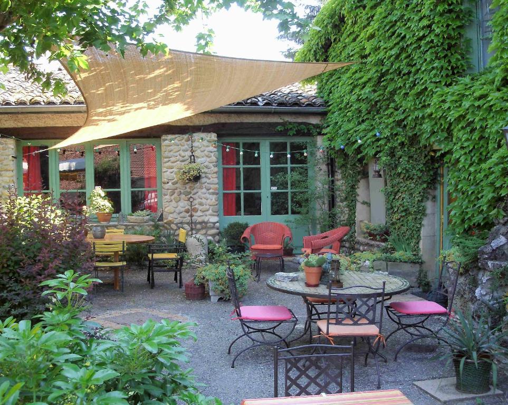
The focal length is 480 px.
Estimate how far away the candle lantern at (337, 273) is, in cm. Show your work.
Endpoints: (333, 258), (336, 288)
Physical span ~ 24.9 cm
Span in pixels = sqrt((336 - 333)**2 + (288 - 258)**2) = 30 px
Distance = focal length * physical span / span in pixels = 480 * 24.9 / 30 = 398.4 cm
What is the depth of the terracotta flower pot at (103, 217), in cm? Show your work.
Endpoints: (95, 214), (112, 214)
Physical span ~ 27.8 cm
Span in pixels = 112 - 95 = 17 px
Distance = focal length * physical span / span in pixels = 480 * 27.8 / 17 = 784.9 cm
